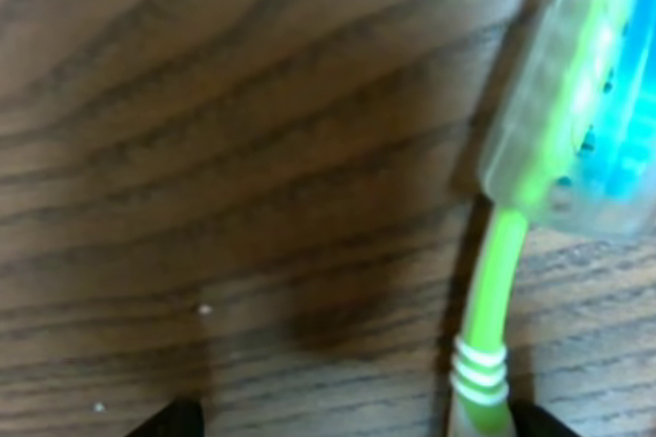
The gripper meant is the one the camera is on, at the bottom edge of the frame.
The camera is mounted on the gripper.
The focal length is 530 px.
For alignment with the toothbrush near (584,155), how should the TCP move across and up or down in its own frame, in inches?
1.2 in right / 2.0 in up.
